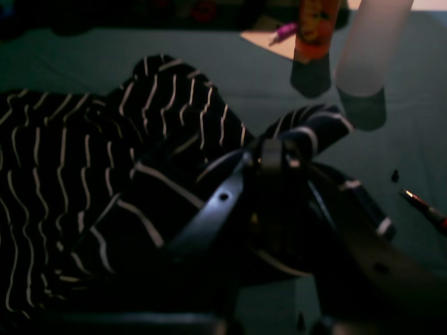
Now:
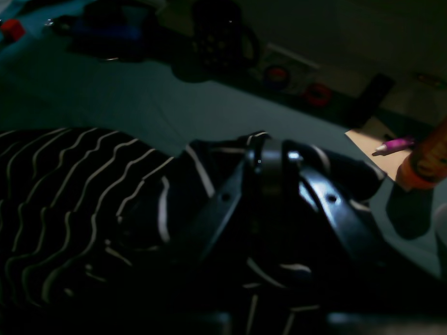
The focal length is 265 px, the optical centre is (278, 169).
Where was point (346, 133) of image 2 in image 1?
[241, 35]
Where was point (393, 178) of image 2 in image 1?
[291, 57]
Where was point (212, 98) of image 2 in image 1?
[102, 42]
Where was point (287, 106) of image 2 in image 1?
[177, 28]
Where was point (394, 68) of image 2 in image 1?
out of view
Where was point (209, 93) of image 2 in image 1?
[97, 39]
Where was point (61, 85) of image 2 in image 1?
out of view
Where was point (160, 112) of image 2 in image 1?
[53, 69]
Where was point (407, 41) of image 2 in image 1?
out of view
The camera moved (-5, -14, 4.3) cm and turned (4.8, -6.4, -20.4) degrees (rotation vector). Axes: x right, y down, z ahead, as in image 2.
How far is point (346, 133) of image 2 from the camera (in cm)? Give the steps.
Same point in image 1: (241, 35)
Lens distortion: small
With the camera's turn undone = (241, 35) rotated by (-4.8, 6.4, 20.4) degrees = (314, 62)
Disparity in y = 62 - 133 = -71 px
Pixels from centre = 62 - 169 = -107 px
Depth = (focal length * move down - pixels from centre * move ahead) / disparity = (265 * (-14) - (-107) * 4.3) / (-71) = (-3710 - (-460.1)) / (-71) = -3249.9 / (-71) = 45.8 cm
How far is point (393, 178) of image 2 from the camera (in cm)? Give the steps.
Same point in image 1: (291, 57)
Lens distortion: small
With the camera's turn undone = (291, 57) rotated by (-4.8, 6.4, 20.4) degrees = (354, 96)
Disparity in y = 96 - 178 = -82 px
Pixels from centre = 96 - 169 = -73 px
Depth = (focal length * move down - pixels from centre * move ahead) / disparity = (265 * (-14) - (-73) * 4.3) / (-82) = (-3710 - (-313.9)) / (-82) = -3396.1 / (-82) = 41.4 cm
